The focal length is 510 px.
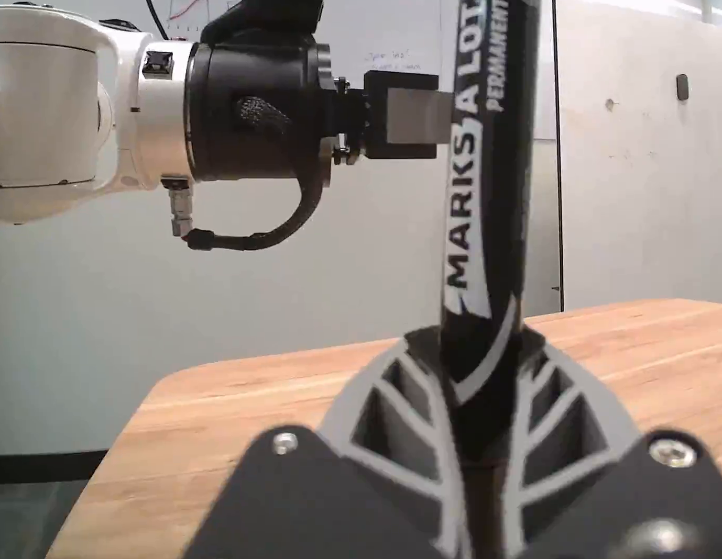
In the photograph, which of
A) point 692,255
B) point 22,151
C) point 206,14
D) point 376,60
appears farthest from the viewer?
point 692,255

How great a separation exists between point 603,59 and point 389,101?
7.149ft

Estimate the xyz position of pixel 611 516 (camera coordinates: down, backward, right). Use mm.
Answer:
(32, -63, 32)

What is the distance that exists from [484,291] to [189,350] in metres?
1.952

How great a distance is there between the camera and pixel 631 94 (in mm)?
2004

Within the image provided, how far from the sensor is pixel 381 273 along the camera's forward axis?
2.078 m

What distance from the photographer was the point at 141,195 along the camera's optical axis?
1.823m

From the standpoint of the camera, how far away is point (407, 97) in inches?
8.59

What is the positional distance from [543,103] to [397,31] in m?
0.776

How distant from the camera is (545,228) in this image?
2.278m

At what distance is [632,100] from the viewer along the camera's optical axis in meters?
2.008

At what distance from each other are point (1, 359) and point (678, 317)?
2023mm

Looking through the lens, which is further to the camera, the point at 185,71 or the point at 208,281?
the point at 208,281

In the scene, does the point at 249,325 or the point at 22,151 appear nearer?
the point at 22,151

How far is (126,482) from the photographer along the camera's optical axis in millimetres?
421

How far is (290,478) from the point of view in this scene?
7.9cm

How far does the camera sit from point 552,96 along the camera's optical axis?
7.174ft

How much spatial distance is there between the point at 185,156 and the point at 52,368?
6.179ft

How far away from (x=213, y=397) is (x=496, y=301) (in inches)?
21.82

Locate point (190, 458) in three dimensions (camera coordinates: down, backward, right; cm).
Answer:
(15.2, -46.3, -14.7)

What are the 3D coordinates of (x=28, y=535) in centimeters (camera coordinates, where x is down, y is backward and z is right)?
(77.4, -152.0, -100.8)

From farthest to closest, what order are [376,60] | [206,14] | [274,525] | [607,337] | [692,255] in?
[692,255] > [376,60] > [206,14] > [607,337] > [274,525]

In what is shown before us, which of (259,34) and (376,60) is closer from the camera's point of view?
(259,34)
